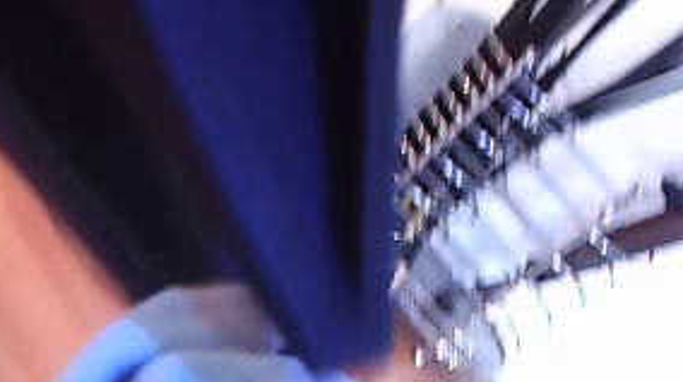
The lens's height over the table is 28.8cm.
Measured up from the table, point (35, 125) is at 22.0cm.
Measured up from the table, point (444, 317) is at 2.7cm.
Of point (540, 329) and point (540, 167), point (540, 167) is higher.
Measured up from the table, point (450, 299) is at 3.4cm.
